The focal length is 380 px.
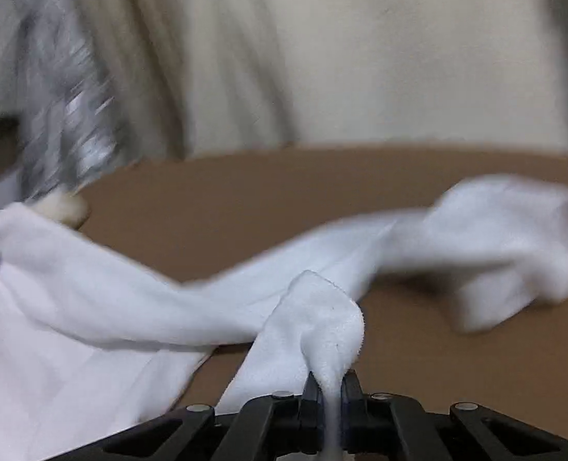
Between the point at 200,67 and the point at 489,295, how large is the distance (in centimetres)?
83.2

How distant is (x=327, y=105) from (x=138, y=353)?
0.539 m

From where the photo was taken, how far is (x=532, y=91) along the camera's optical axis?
1.617 ft

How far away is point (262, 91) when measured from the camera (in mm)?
736

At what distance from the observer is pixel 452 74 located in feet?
1.774

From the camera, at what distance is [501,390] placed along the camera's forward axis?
127 millimetres

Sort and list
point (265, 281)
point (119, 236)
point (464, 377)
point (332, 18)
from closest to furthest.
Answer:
point (464, 377) → point (265, 281) → point (119, 236) → point (332, 18)

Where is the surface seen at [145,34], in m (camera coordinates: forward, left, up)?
(1.104, 0.472, 0.666)

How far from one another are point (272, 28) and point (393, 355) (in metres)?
0.620

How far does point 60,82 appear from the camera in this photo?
98.2 centimetres

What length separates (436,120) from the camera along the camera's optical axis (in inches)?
22.54

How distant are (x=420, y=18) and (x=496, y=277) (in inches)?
20.94

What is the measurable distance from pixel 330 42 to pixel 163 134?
2.530 feet

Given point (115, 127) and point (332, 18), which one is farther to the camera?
point (115, 127)

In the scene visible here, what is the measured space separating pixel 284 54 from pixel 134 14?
79.0 cm

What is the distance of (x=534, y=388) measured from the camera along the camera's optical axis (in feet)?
0.396

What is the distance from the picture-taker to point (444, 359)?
154 mm

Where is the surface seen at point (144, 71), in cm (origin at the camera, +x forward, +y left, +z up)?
(112.8, 46.5, 53.4)

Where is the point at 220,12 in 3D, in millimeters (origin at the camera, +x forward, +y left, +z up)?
(701, 142, 457)

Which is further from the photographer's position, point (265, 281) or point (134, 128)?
point (134, 128)

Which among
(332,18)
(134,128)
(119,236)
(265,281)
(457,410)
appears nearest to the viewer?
(457,410)

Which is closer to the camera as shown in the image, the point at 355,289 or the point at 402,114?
the point at 355,289

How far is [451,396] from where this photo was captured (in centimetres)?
13.7
